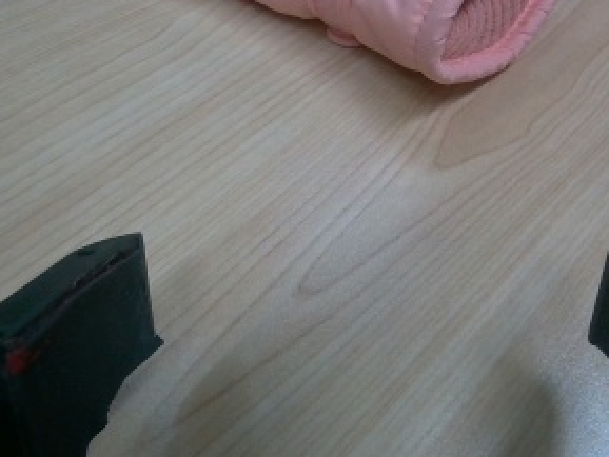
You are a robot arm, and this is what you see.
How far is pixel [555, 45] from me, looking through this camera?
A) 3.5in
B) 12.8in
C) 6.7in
C)
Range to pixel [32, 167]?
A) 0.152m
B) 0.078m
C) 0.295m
A)
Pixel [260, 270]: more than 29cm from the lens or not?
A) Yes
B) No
B)
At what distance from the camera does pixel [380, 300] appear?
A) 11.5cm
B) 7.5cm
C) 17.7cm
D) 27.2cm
A)
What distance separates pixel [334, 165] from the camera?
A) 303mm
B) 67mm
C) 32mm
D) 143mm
D)
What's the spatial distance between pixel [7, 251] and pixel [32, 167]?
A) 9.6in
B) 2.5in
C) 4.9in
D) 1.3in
D)
